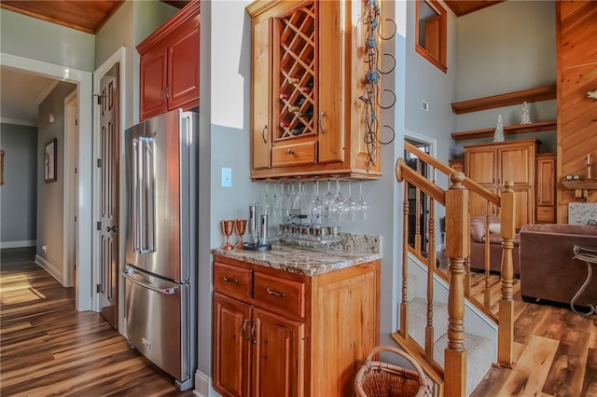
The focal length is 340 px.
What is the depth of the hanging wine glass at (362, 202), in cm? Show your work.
Edges: (360, 181), (362, 219)
Real span ≈ 22.2 cm
Span in the image = √((362 − 360)² + (219 − 181)²) = 38 px
Depth = focal length × real span ÷ span in the image = 340 × 22.2 ÷ 38 = 198.6 cm
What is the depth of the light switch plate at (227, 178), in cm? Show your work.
Edges: (226, 167), (226, 187)
Real span ≈ 12.7 cm
Span in the image = 187 − 167 = 20 px
Depth = focal length × real span ÷ span in the image = 340 × 12.7 ÷ 20 = 215.9 cm
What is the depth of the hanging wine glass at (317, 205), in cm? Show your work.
Edges: (317, 179), (316, 226)
Real span ≈ 29.7 cm
Span in the image = √((317 − 316)² + (226 − 179)²) = 47 px
Depth = focal length × real span ÷ span in the image = 340 × 29.7 ÷ 47 = 214.9 cm
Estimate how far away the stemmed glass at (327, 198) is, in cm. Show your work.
Edges: (330, 180), (325, 215)
Real span ≈ 22.6 cm
Span in the image = √((330 − 325)² + (215 − 180)²) = 35 px
Depth = focal length × real span ÷ span in the image = 340 × 22.6 ÷ 35 = 219.5 cm
